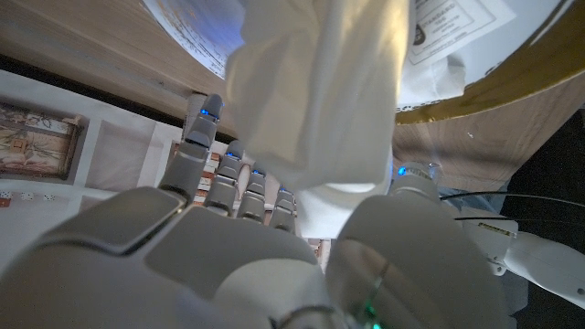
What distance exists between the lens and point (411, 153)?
402 mm

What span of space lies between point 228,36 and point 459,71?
0.563 ft

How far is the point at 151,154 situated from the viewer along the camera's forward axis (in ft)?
1.701

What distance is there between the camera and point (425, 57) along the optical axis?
114mm

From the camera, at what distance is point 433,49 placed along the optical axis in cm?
10.8

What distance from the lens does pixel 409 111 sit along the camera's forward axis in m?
0.211

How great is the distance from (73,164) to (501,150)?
2.536 feet

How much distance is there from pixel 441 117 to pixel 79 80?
2.062ft

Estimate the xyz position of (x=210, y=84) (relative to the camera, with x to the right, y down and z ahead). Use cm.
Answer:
(-10.9, -11.0, 28.4)

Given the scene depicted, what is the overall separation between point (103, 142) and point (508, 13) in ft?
2.076

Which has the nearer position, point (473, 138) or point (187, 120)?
point (473, 138)

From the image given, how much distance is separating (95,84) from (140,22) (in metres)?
0.363

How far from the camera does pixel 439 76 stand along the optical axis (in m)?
0.133

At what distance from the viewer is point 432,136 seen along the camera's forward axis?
288 mm

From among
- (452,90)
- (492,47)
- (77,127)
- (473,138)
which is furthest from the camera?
(77,127)

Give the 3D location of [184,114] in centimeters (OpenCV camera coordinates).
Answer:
(-26.5, -12.9, 51.5)

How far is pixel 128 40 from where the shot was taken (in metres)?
0.216

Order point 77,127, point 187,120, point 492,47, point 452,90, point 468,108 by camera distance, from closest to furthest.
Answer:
point 492,47, point 452,90, point 468,108, point 187,120, point 77,127

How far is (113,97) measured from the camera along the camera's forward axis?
1.550ft

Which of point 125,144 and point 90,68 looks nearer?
point 90,68

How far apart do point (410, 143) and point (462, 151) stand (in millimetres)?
73

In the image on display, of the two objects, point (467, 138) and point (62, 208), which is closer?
point (467, 138)

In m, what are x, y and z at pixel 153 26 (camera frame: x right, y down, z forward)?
(-0.121, -0.118, 0.181)
